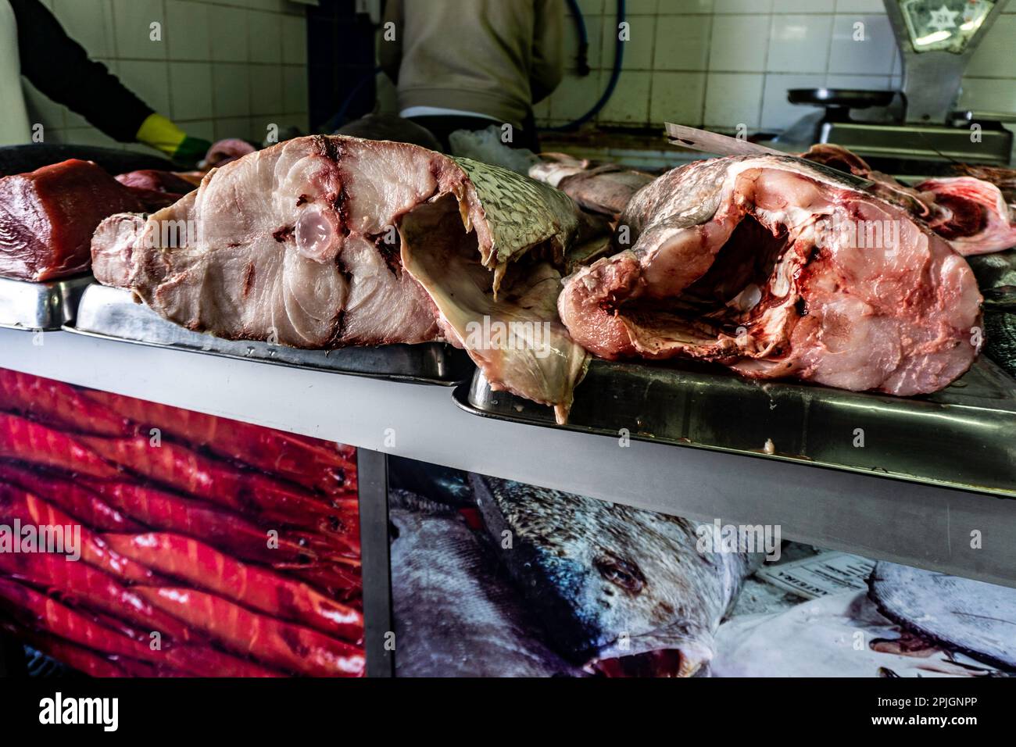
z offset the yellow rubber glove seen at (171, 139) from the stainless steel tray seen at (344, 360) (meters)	1.08
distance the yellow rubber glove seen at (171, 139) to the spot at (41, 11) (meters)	0.29
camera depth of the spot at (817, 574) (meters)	0.77
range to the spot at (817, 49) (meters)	2.41
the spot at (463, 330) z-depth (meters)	0.67
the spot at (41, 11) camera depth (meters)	1.67
